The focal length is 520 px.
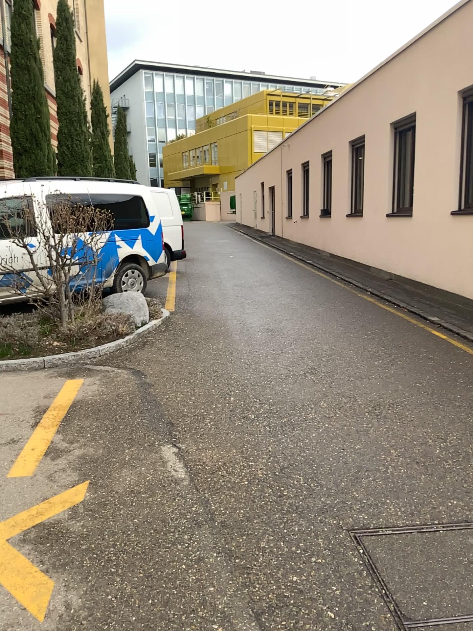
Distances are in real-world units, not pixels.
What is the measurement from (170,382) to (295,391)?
1079 mm

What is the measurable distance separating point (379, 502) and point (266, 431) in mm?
1006

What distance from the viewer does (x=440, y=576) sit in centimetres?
223

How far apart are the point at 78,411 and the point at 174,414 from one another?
28.3 inches

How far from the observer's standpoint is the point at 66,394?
422 cm

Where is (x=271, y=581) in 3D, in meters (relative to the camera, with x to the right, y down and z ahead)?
(0.15, 1.14, 2.18)

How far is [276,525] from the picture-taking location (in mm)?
2557

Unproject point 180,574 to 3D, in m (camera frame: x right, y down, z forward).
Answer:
(-0.24, 1.12, 2.22)

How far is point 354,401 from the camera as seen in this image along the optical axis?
4117 mm

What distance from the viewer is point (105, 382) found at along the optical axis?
4.52 metres

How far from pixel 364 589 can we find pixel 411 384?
8.55ft

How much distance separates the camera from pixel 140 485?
113 inches

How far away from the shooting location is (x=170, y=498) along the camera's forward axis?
109 inches

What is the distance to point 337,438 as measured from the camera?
11.4ft

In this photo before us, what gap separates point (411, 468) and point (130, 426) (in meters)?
1.86

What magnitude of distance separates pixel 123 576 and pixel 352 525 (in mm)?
1110

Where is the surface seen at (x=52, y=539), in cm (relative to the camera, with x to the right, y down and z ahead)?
(-85, 107, 242)

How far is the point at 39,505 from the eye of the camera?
2164 mm
